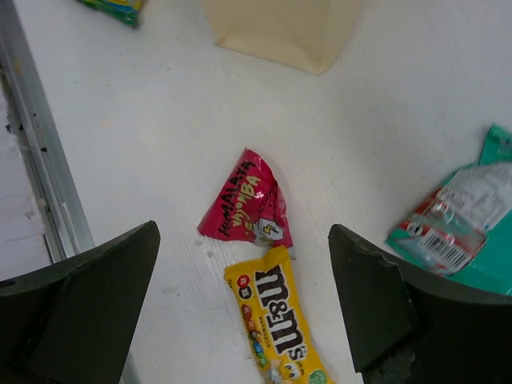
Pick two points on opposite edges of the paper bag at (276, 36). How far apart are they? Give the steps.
Actual size ≈ 12.8 cm
Edges: (216, 36), (347, 36)
Size in the image = 347 − 216 = 131 px
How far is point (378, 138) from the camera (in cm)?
28.9
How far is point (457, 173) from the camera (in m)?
0.27
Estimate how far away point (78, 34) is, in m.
0.33
